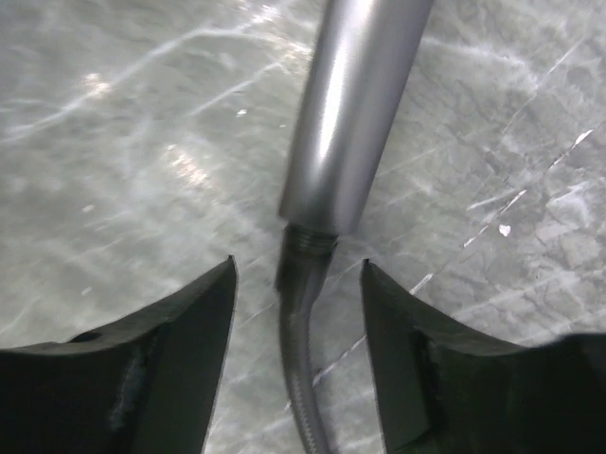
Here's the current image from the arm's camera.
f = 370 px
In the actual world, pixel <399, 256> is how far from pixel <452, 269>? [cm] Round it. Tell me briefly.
The real-world distance between pixel <399, 256> and pixel <452, 269> is approximately 3 centimeters.
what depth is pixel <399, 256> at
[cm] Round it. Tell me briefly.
The range from the camera to pixel <399, 256> is 19 centimeters.
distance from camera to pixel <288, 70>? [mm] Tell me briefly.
From the lens, pixel <288, 70> is about 170 millimeters away.
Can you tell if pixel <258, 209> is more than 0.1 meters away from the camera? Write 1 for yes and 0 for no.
1
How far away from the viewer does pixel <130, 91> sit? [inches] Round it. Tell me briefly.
Seen from the camera, pixel <130, 91> lies at a depth of 7 inches.
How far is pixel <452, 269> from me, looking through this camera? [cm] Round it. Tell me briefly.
The z-distance from the camera to pixel <452, 269> is 19 centimeters.
